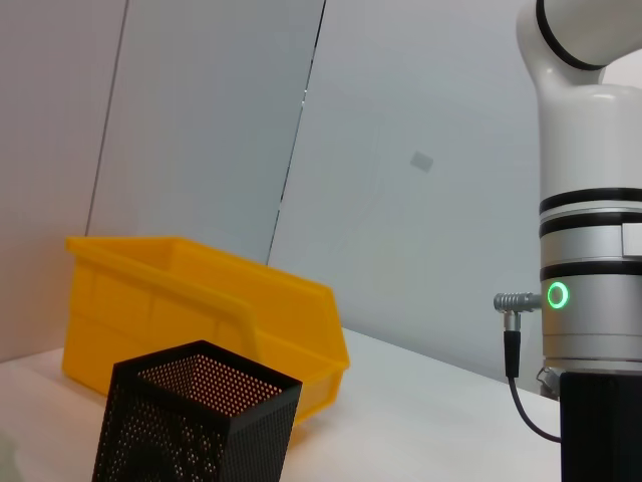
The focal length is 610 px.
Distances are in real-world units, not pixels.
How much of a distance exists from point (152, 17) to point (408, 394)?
18.76 inches

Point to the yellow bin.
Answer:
[202,312]

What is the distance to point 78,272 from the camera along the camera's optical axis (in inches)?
19.93

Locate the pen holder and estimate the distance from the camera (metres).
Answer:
(191, 421), 0.285 metres

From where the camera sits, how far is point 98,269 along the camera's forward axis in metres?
0.49

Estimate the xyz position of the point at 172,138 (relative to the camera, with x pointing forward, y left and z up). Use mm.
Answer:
(660, 153, 114)

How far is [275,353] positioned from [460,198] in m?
0.43

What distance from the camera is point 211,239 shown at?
0.79 meters

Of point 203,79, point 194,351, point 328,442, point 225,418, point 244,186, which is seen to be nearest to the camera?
point 225,418

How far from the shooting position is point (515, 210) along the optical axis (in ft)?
2.79

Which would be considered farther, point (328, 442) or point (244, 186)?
point (244, 186)

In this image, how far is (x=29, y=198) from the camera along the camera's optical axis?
1.670 ft

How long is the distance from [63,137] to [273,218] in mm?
450

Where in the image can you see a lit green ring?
(559, 295)

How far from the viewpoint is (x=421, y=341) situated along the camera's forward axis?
89.8 cm

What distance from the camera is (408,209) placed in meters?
0.89

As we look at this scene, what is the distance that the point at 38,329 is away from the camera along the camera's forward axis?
22.02 inches

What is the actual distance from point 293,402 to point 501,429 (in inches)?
15.67

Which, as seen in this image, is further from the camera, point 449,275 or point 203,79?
point 449,275

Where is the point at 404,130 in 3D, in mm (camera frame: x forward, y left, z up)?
(889, -131, 165)
